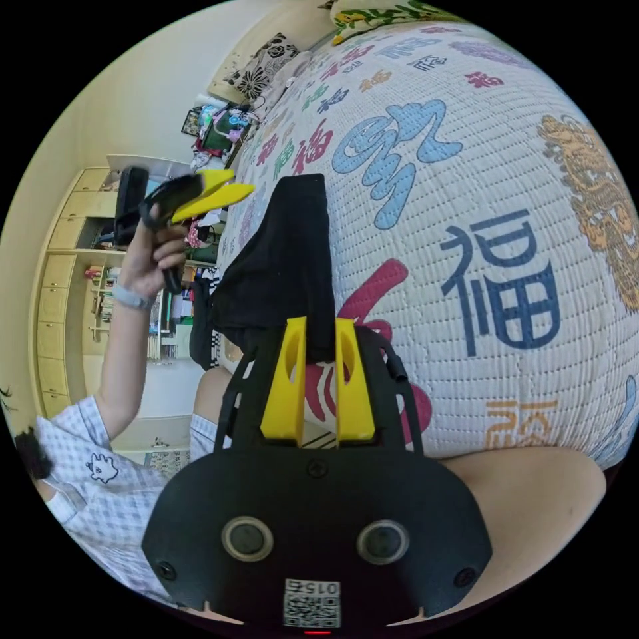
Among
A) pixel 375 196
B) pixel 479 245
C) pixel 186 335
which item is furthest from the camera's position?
pixel 186 335

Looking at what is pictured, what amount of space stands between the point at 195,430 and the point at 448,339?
0.573 meters

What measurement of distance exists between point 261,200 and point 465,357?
1.737ft

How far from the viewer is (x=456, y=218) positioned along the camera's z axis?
10.4 cm

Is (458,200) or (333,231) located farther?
(333,231)

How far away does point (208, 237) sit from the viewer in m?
1.350

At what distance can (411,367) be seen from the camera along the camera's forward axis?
0.137 metres

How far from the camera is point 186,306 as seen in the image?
7.332 ft

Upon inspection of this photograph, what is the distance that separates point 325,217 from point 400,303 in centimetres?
13.8

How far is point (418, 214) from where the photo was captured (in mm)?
128

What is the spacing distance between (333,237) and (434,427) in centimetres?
21.4

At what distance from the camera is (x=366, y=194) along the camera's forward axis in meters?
0.167

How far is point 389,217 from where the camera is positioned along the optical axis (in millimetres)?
149

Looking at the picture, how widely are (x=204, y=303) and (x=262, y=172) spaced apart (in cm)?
50.8

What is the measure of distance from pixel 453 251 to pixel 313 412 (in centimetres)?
24.1

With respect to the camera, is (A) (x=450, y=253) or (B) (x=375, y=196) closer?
(A) (x=450, y=253)

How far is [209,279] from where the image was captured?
630 millimetres

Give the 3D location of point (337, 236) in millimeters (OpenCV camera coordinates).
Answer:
(18, -99, 198)

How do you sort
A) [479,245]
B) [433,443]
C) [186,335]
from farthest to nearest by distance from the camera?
[186,335], [433,443], [479,245]

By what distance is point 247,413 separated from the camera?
64mm

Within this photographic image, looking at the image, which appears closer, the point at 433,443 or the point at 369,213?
the point at 433,443

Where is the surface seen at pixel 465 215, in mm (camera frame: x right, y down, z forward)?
(104, -79, 98)

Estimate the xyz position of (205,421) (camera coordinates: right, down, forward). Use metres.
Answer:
(-0.308, 0.254, 0.401)
